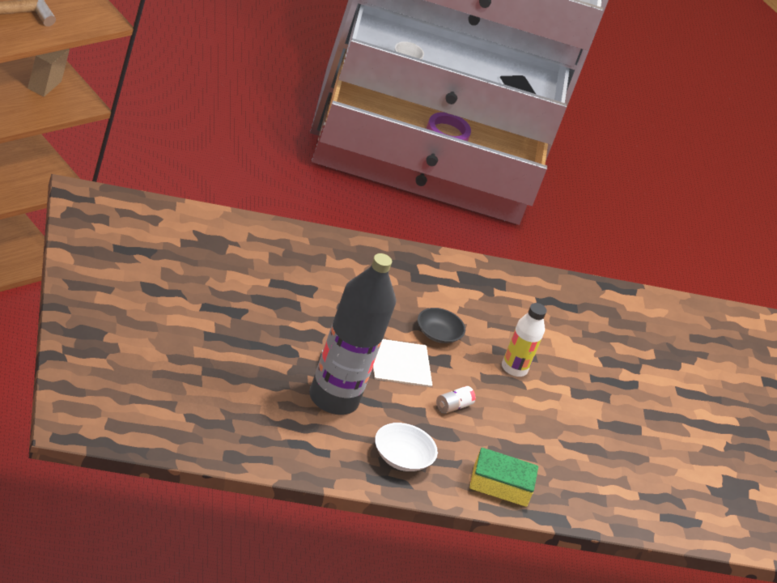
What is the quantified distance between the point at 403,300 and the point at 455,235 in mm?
1646

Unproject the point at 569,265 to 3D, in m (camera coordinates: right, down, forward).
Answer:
(0.424, -0.062, 6.905)

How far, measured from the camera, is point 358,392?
16.222 feet

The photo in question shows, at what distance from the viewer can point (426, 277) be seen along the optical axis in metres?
5.31

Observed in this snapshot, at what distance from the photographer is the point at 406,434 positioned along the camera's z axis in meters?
4.95

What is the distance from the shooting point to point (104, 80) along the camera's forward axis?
6.96 metres

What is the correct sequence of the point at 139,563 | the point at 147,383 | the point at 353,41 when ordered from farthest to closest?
the point at 353,41
the point at 139,563
the point at 147,383

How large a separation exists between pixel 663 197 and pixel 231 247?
7.257ft

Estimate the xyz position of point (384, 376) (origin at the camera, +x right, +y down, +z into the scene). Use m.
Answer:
(-0.006, 0.145, 5.063)

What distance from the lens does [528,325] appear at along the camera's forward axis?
16.740 ft

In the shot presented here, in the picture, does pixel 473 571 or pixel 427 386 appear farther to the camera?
pixel 473 571

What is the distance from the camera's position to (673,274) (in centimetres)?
699.0

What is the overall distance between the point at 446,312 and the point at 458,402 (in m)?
0.24

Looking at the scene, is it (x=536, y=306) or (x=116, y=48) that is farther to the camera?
(x=116, y=48)

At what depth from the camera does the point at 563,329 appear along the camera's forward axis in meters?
5.30

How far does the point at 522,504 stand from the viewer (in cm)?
491.1

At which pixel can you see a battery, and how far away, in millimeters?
[456,399], 5027 millimeters

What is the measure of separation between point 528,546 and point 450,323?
105.4cm
